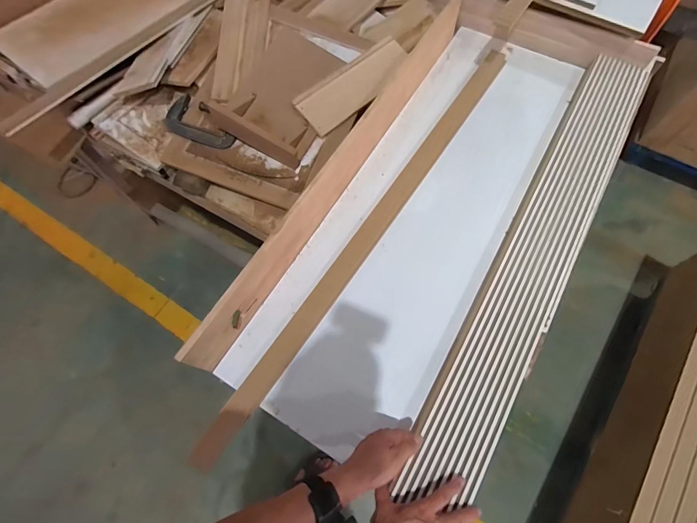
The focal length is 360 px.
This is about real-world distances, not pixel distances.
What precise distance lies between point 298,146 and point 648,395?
137.8 centimetres

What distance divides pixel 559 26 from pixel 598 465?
136.3 centimetres

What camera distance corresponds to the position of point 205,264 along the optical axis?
186.6cm

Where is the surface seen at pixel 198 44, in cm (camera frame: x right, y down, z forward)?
(-43.2, -62.1, 104.0)

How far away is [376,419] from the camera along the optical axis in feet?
2.33

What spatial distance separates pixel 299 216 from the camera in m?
0.74

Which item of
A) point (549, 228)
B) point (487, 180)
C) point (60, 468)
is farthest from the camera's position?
point (60, 468)

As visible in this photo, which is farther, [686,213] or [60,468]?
[686,213]

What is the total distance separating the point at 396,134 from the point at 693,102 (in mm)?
1510

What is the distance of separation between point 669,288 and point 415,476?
1.48 meters

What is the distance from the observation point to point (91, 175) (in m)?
2.29

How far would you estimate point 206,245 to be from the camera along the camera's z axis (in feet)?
6.10

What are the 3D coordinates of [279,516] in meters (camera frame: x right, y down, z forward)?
(-0.085, 0.315, 0.449)

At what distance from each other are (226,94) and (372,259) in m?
0.57

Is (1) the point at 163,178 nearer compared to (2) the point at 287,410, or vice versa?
(2) the point at 287,410

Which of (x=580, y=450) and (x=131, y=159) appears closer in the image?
(x=131, y=159)

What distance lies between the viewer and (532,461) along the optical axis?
1464 mm

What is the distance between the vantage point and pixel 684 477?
102.1cm

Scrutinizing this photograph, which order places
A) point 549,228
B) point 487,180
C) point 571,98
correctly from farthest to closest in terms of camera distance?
point 571,98 → point 487,180 → point 549,228

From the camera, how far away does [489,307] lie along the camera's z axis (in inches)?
29.39

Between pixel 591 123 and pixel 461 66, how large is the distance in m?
0.39

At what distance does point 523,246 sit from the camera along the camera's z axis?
807 millimetres

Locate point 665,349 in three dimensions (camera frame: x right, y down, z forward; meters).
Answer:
(1.118, 0.311, 1.277)
